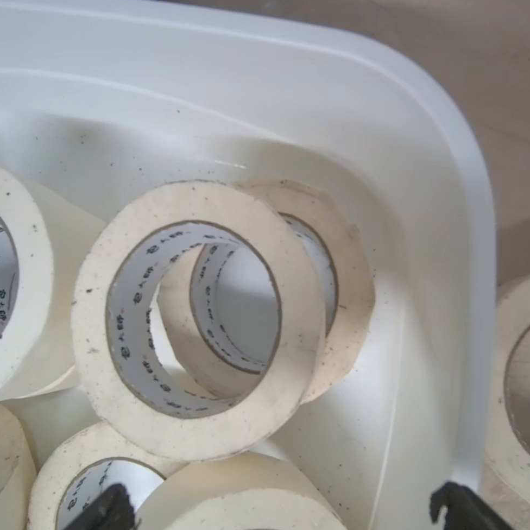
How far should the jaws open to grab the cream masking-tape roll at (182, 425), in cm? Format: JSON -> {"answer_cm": 12}
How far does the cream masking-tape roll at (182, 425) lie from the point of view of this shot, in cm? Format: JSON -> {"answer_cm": 16}
